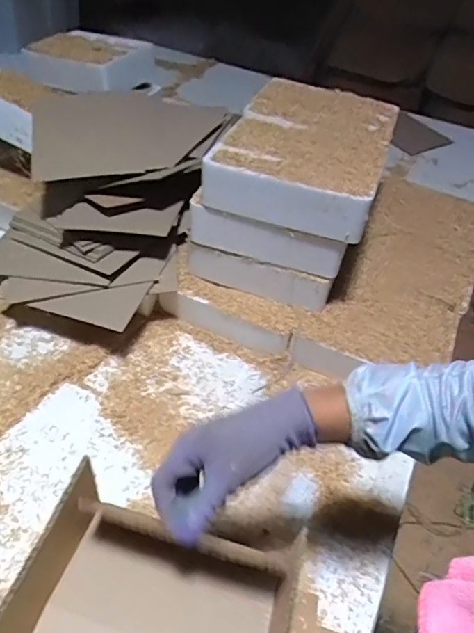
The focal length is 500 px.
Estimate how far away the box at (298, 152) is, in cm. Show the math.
Edge pixels: (204, 157), (373, 201)
Physical size ~ 28.2 cm
Size in the image = sqrt((373 - 204)**2 + (201 - 157)**2) = 175 px
Distance from the camera = focal length * physical size / size in the image = 500 * 28.2 / 175 = 80.6 cm
